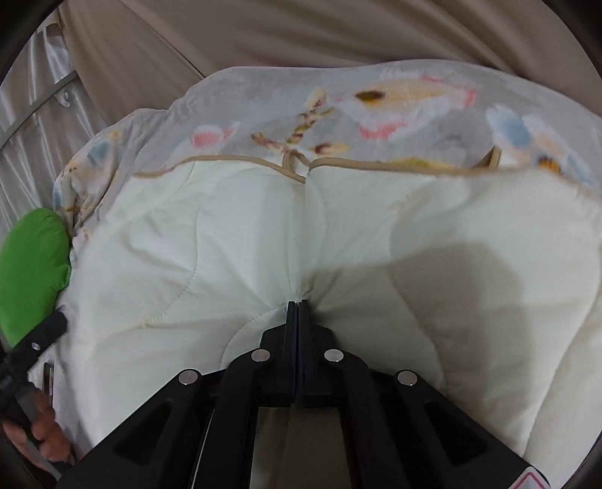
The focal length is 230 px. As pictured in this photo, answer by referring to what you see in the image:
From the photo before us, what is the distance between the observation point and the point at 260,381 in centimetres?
6.6

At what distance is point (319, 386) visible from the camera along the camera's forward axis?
0.066 m

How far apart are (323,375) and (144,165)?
445 mm

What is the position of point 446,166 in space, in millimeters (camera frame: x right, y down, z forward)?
(107, -64, 144)

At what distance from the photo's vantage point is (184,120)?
12.72 inches

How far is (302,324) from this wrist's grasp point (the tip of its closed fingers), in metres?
0.032

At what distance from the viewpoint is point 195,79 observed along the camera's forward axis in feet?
1.202

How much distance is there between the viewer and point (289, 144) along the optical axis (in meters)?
0.214

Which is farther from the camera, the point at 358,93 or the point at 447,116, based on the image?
the point at 358,93

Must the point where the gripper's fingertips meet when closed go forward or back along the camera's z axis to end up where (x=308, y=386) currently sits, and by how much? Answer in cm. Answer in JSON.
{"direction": "back", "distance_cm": 6.4}

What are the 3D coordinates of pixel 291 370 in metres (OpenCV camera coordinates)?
(-0.005, 0.040, 0.072)

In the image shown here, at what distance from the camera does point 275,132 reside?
0.760 ft

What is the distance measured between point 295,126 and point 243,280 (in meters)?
0.173

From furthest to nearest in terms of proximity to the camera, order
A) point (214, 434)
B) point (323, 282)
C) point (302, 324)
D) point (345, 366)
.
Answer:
point (323, 282), point (302, 324), point (345, 366), point (214, 434)

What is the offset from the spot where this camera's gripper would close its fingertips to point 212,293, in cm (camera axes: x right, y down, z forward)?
(-5.9, -1.0, 0.9)

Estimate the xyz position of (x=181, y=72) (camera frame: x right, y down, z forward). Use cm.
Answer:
(-27.6, -40.3, 34.9)

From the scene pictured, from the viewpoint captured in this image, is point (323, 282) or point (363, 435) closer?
point (363, 435)

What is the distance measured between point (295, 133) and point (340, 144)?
0.183 ft

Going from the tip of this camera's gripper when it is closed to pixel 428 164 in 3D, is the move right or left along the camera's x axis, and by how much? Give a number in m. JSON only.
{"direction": "right", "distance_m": 0.094}

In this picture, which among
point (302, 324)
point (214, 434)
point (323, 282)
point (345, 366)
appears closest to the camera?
point (214, 434)

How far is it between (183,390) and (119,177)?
0.518m

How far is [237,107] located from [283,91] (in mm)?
74

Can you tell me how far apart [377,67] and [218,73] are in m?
0.281

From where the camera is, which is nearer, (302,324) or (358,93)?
(302,324)

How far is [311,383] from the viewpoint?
6.6cm

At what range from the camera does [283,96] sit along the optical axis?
0.925 ft

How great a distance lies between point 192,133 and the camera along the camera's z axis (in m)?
0.305
